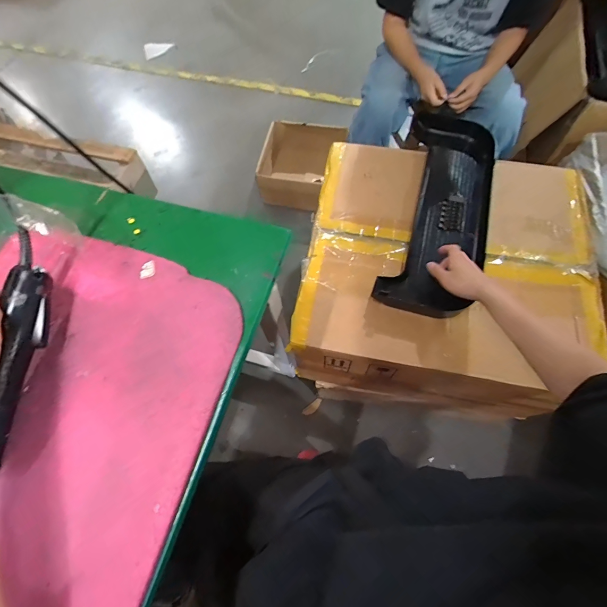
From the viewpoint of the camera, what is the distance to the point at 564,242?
694 millimetres

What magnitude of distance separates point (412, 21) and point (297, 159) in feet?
2.059

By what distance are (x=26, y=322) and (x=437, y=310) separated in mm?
601

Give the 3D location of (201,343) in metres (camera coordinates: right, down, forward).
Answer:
(-0.109, 0.043, 0.363)

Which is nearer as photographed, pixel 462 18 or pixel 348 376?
pixel 348 376

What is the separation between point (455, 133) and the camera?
2.676 feet

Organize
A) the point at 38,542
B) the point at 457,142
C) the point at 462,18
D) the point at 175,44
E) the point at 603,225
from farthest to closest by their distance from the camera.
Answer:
the point at 175,44, the point at 462,18, the point at 457,142, the point at 603,225, the point at 38,542

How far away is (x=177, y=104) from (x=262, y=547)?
2.021m

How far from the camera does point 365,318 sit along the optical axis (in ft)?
2.096

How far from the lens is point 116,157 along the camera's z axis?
1394 mm

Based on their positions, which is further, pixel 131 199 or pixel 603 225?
pixel 603 225

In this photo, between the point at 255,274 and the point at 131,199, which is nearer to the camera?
the point at 255,274

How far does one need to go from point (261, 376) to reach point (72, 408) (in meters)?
0.773

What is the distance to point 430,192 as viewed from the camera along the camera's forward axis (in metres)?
0.722

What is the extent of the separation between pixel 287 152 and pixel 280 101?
419 mm

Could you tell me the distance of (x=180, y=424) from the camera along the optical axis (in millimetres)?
329

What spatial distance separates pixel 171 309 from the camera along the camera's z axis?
37.7 cm

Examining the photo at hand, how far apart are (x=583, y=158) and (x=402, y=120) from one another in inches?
18.43

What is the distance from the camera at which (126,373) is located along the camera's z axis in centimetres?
35.0

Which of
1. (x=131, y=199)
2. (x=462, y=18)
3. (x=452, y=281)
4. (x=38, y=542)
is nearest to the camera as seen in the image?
(x=38, y=542)

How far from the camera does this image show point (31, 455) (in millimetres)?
325

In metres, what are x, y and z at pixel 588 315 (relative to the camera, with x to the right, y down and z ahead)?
(0.505, 0.022, 0.600)

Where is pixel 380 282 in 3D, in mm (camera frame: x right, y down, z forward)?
(152, -41, 664)
